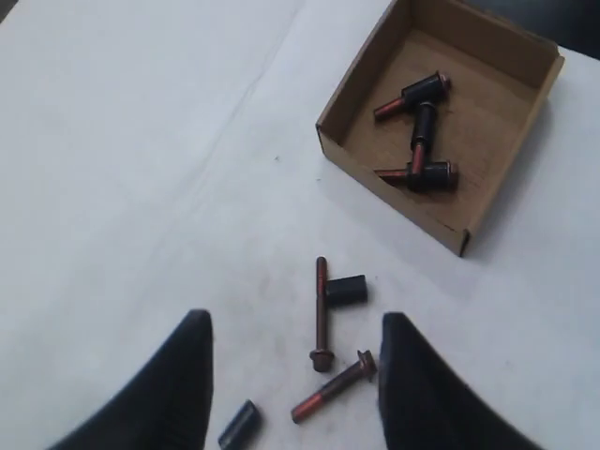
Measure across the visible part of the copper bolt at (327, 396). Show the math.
Physical span ≈ 7.1 cm
Edges: (299, 423), (372, 357)
Span in pixels = √((372 - 299)² + (423 - 357)²) = 98 px
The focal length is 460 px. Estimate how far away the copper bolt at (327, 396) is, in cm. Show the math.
Distance from the camera = focal length × physical span / span in pixels = 460 × 7.1 / 98 = 33.3 cm
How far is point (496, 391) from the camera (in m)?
0.30
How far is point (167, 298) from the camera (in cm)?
38.8
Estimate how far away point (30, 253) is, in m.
0.44
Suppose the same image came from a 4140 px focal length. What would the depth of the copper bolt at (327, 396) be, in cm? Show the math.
Distance from the camera = focal length × physical span / span in pixels = 4140 × 7.1 / 98 = 299.9 cm
